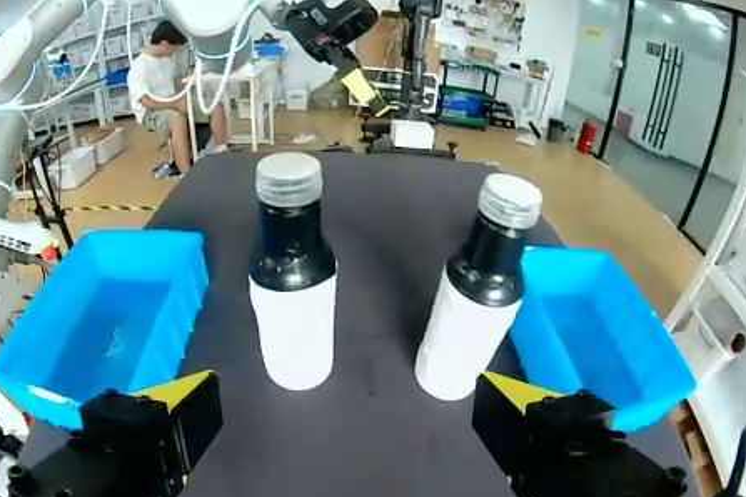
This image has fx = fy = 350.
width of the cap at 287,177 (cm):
3.8
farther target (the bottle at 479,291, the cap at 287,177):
bottle
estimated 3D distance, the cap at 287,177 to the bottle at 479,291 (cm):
14.3
